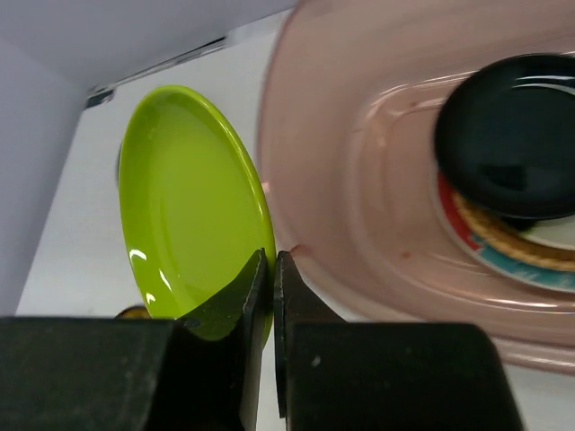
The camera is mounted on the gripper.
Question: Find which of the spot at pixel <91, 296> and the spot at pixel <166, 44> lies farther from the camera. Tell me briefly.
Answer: The spot at pixel <166, 44> is the farther one.

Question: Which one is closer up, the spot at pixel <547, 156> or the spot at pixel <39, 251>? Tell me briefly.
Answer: That's the spot at pixel <547, 156>.

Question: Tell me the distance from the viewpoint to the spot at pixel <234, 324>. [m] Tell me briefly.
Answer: The camera is 0.075 m from the spot at pixel <234, 324>.

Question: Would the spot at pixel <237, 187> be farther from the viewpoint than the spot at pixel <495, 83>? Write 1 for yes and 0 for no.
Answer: 0

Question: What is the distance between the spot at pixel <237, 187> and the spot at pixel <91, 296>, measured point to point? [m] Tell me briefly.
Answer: 0.563 m or so.

